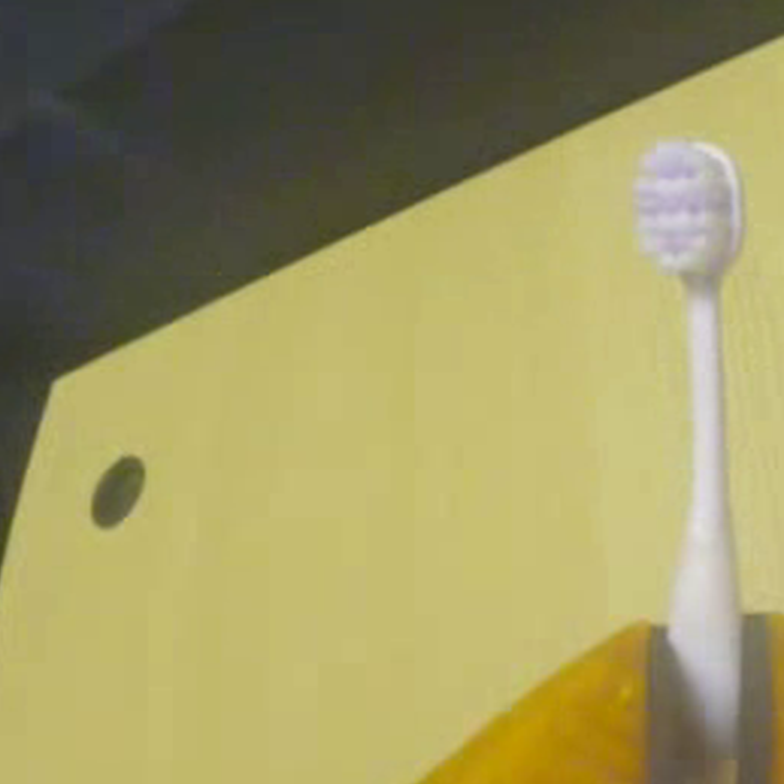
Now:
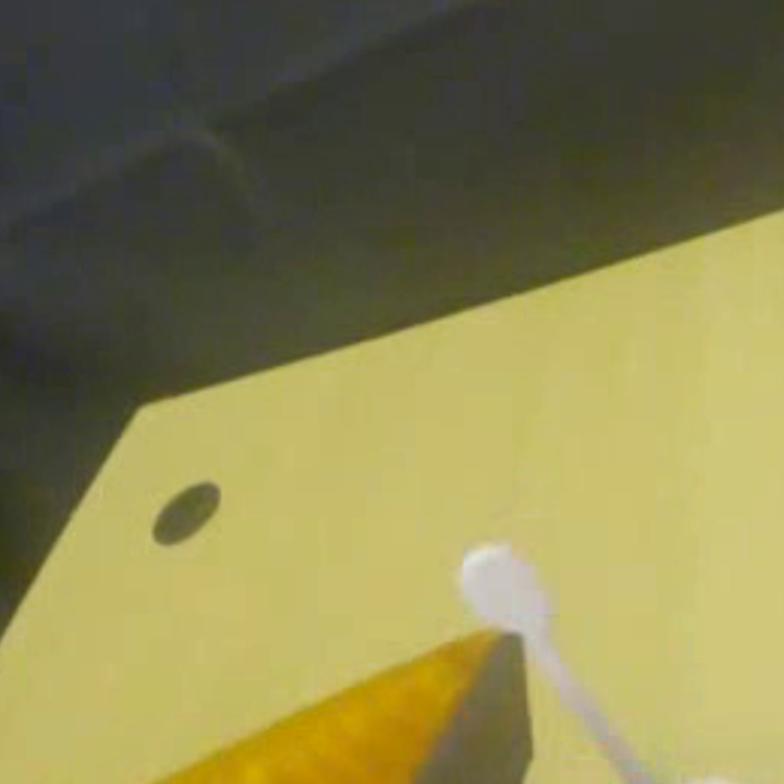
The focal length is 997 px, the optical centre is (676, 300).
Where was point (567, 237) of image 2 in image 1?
[430, 152]
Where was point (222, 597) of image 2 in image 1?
[170, 575]
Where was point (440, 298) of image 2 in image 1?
[317, 225]
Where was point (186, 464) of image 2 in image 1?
[107, 439]
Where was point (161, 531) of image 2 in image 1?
[99, 512]
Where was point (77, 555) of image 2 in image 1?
[29, 546]
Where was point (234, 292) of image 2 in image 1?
[117, 249]
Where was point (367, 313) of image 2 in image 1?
[250, 249]
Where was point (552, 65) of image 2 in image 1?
out of view
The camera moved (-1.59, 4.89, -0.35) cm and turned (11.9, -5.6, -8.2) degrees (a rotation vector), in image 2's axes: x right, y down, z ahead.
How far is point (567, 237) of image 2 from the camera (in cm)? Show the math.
In image 1: (430, 152)
Lens distortion: too large to triangulate
Depth ~ 59.6 cm
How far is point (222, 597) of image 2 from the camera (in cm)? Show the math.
In image 1: (170, 575)
Lens distortion: too large to triangulate
Depth ~ 47.4 cm
